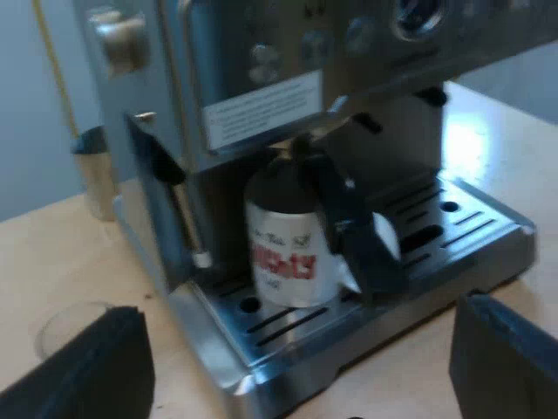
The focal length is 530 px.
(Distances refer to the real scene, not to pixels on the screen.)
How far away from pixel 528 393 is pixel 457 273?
0.380m

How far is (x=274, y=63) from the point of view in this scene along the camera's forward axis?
27.2cm

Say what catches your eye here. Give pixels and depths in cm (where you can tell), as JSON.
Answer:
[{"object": "mug", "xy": [281, 253], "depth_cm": 38.6}, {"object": "coffee machine", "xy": [261, 109], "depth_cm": 28.2}, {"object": "small measuring glass", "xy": [65, 327]}, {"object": "metal cup", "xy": [94, 175], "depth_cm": 59.4}]

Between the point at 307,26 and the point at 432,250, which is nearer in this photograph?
the point at 307,26

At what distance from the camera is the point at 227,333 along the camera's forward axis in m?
0.405

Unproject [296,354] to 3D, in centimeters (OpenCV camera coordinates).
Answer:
(0.7, 9.7, 38.8)

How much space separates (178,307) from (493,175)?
42.3cm

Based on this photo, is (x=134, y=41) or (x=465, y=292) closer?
(x=134, y=41)

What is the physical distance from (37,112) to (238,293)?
0.897 m

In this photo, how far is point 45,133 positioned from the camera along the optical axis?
1.160 m

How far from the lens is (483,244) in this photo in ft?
1.533

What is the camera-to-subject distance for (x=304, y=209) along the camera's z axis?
370 millimetres

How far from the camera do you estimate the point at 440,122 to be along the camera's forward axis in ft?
1.771

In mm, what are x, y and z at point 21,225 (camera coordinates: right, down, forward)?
(-312, 3, 628)

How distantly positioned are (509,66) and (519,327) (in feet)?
5.116

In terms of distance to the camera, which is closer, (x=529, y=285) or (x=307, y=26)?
(x=307, y=26)

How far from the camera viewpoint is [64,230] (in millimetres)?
615

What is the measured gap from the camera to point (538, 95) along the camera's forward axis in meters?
1.447
